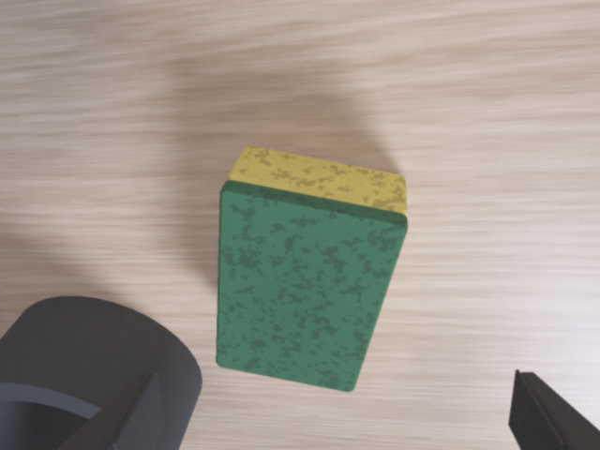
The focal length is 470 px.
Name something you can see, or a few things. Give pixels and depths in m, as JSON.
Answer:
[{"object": "sponge", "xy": [304, 265], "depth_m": 0.152}]

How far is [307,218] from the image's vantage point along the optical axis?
0.14m

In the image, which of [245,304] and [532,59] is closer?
[532,59]

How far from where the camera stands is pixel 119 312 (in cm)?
22.2

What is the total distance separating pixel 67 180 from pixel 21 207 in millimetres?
29

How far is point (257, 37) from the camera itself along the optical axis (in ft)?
0.46

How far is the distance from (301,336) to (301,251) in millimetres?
41

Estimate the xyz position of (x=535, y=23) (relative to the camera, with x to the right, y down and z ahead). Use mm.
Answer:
(65, -56, 126)

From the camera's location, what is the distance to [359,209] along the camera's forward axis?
139 mm

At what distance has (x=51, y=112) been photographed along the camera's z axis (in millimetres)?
169

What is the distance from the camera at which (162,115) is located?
0.532 ft

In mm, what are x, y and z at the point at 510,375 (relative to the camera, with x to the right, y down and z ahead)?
(98, 70, 213)

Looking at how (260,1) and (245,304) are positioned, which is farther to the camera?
(245,304)

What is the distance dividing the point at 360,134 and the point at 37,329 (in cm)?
16.5

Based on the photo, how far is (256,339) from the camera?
178mm

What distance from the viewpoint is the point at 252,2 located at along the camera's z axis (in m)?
0.14

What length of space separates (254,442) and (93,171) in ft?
0.62
